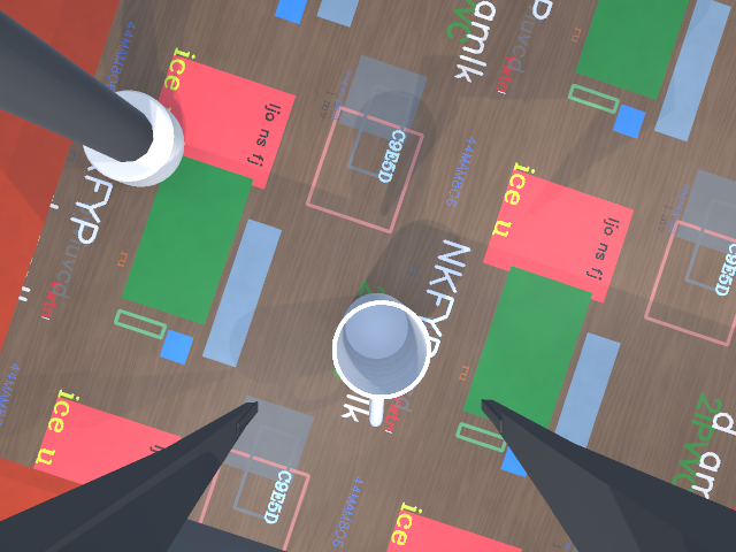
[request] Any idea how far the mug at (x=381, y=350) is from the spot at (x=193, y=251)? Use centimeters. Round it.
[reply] roughly 22 centimeters
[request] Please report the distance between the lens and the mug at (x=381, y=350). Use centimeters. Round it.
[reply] roughly 31 centimeters
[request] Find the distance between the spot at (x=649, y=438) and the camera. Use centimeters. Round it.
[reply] roughly 32 centimeters
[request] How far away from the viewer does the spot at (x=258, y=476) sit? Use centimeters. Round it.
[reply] roughly 31 centimeters
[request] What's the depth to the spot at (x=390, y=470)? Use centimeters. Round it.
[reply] roughly 31 centimeters
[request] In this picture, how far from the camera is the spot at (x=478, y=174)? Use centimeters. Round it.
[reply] roughly 32 centimeters
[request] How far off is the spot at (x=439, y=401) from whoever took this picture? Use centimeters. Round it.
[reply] roughly 31 centimeters
